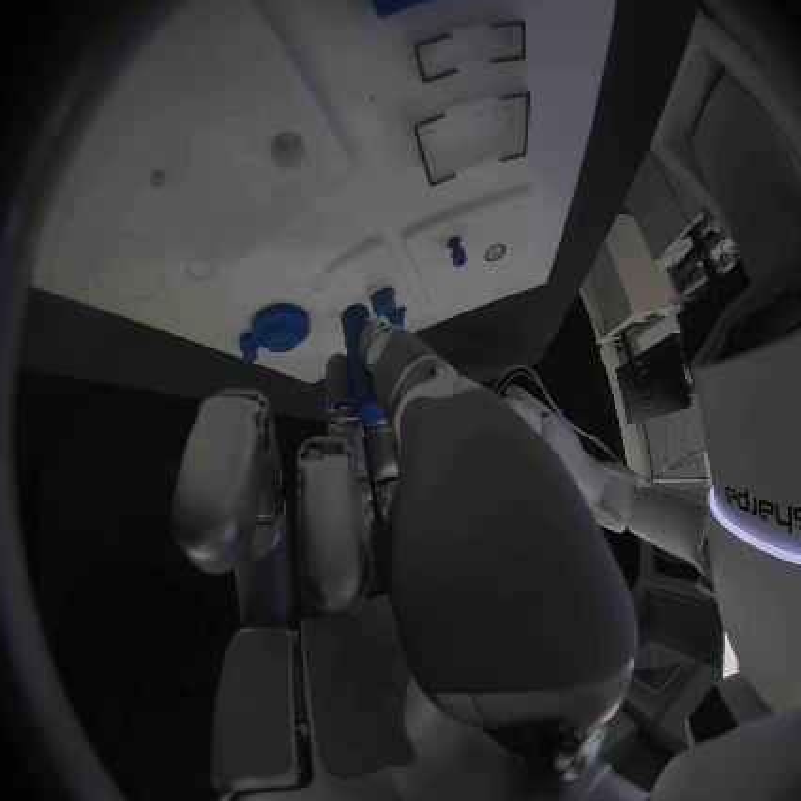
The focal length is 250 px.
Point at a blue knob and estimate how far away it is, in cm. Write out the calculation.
Pixel: (275, 330)
Opposite edges: (280, 303), (280, 353)
Span in pixels = 353 - 303 = 50 px
Actual span ≈ 4.4 cm
Distance = focal length × actual span / span in pixels = 250 × 4.4 / 50 = 22.0 cm
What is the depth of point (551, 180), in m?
0.16
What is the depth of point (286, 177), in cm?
10.5
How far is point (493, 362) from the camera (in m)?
0.58
